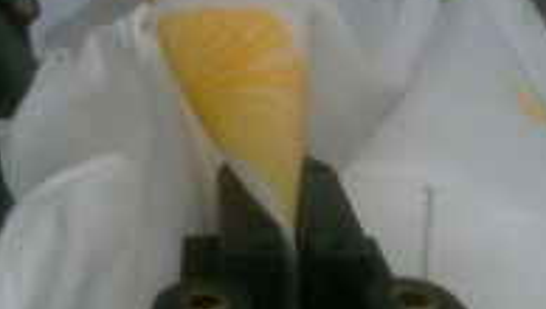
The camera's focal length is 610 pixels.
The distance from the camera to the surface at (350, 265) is 3.0 inches.
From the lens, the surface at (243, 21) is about 4.5 inches away.
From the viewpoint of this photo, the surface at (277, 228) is 3.3 inches away.
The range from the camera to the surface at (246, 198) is 3.6 inches.
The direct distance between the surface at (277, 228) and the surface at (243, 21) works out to 1.8 inches.
